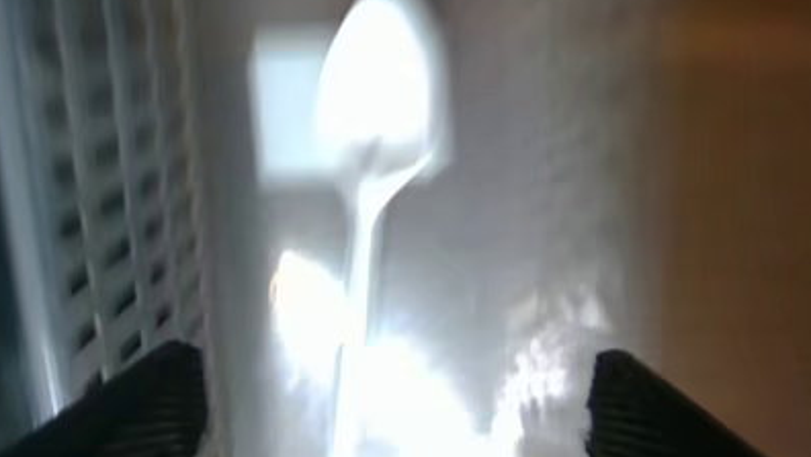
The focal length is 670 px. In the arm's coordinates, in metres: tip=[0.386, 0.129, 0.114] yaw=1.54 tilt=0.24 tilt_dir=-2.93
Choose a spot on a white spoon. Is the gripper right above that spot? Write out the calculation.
White spoon: pixel (383, 123)
Spot straight below the gripper: (417, 186)
Offset right in the image ≈ -0.011 m
Offset up in the image ≈ 0.021 m
Image right, in the arm's axes = (cos(yaw), sin(yaw)) = (cos(1.54), sin(1.54)) = (0.031, 1.000)
Image up, in the arm's axes = (-sin(yaw), cos(yaw)) = (-1.000, 0.031)
Move = offset right × image right + offset up × image up = -0.011 × (0.031, 1.000) + 0.021 × (-1.000, 0.031) = (-0.021, -0.010) m
Target = tip + move = (0.386, 0.129) + (-0.021, -0.010) = (0.365, 0.119) m
Distance to move = √((-0.021)² + (-0.010)²) = 0.023 m
Lined up (within 0.02 m)? 0.023 ≥ 0.02, so no
